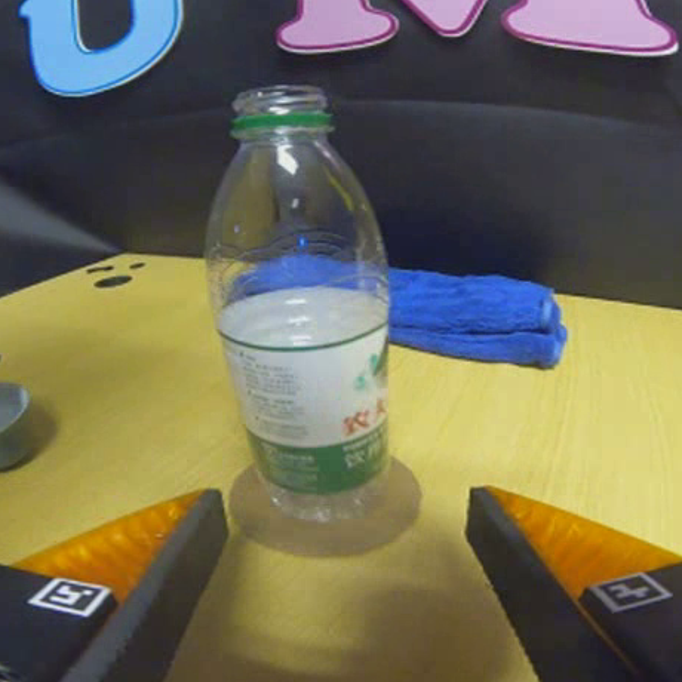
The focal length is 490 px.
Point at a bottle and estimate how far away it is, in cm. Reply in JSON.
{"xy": [291, 252], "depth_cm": 16.5}
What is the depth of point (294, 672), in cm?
14.9
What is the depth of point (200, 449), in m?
0.297
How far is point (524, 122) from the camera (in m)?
0.430
